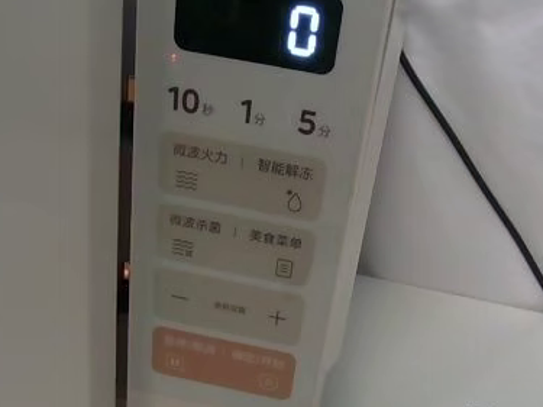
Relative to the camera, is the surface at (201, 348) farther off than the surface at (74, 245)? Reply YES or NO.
YES.
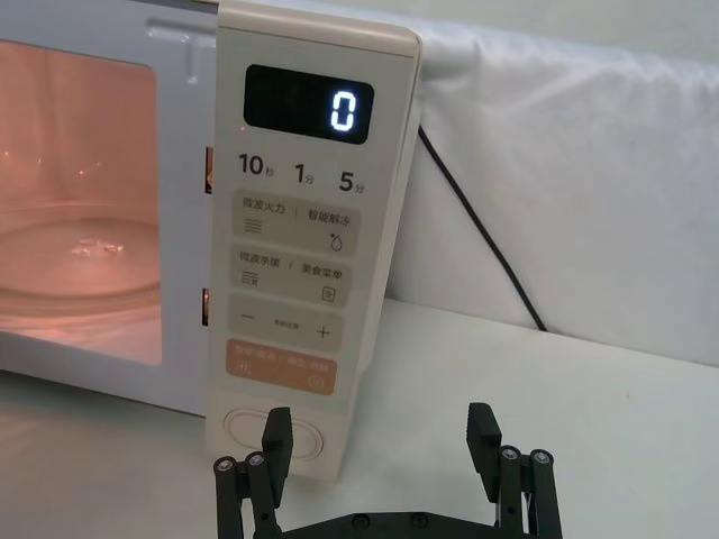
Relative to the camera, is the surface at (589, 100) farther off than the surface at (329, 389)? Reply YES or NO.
YES.
